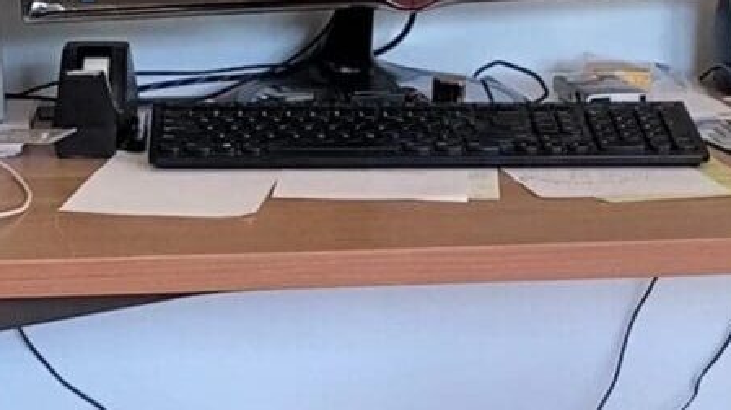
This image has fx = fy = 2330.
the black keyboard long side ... 0.43 m.
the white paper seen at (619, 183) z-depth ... 1.79 m.
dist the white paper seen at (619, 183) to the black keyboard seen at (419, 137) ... 0.16 m.
